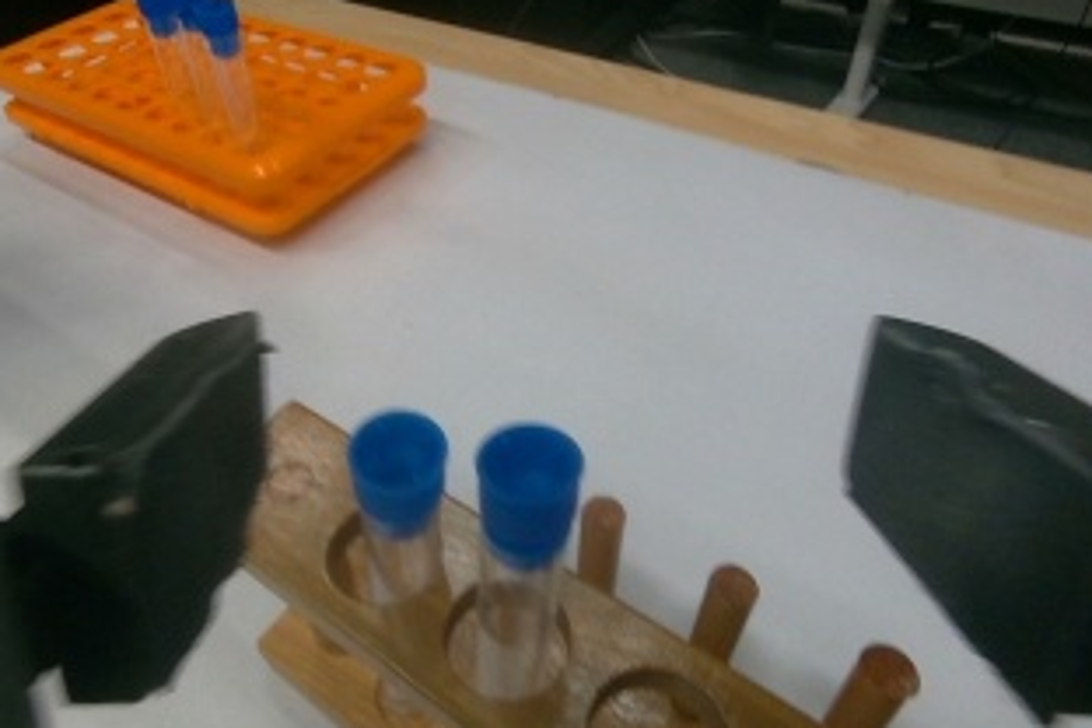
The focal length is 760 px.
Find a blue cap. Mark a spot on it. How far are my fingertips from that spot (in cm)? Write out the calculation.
Where the fingertips would meet: at (541, 361), depth: about 11.2 cm
Blue cap: at (530, 460), depth: about 11.9 cm
Ahead = object depth - fingertip depth = 11.9 - 11.2 = 0.7 cm
Right of the fingertips: about -0.1 cm
Down from the fingertips: about 1.6 cm
Straight-line distance = sqrt(ahead^2 + right^2 + down^2) = sqrt(0.7^2 + (-0.1)^2 + 1.6^2) = 1.7 cm
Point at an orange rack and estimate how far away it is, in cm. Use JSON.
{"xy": [341, 117], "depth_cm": 36.3}
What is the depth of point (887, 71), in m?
1.761
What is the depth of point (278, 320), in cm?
32.8
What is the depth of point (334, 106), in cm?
37.4
